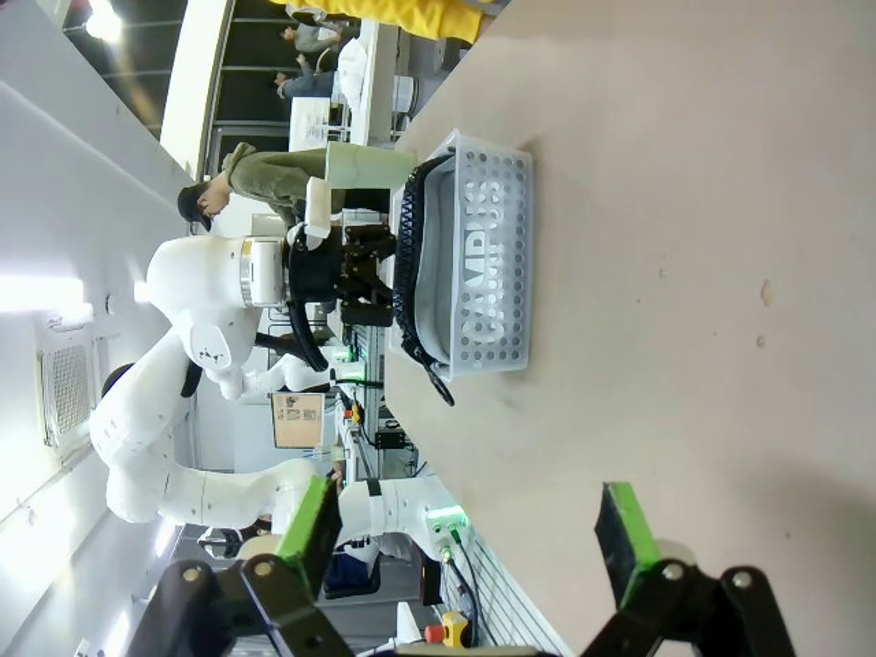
(1) I need the width of the white basket seen at (472, 322). Tell me briefly.
Solution: A gripper closing on the white basket seen at (472, 322) needs an opening of about 9.5cm.
(2) what depth is the white basket seen at (472, 322) at
Tell me briefly.
Solution: The white basket seen at (472, 322) is at a depth of 42.3cm.
(3) Okay, and how long is the white basket seen at (472, 322)? Tell me briefly.
Solution: The actual length of the white basket seen at (472, 322) is close to 20.0cm.
